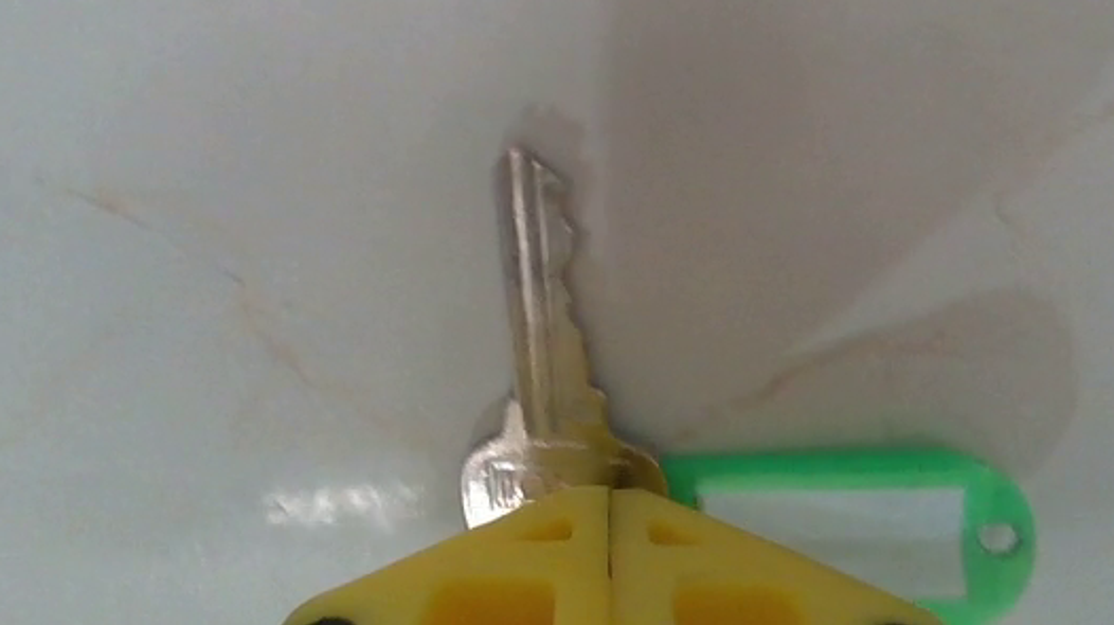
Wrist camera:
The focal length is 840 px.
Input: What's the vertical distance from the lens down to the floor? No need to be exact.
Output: 9 centimetres
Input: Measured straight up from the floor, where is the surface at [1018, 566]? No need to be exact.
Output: 0 centimetres
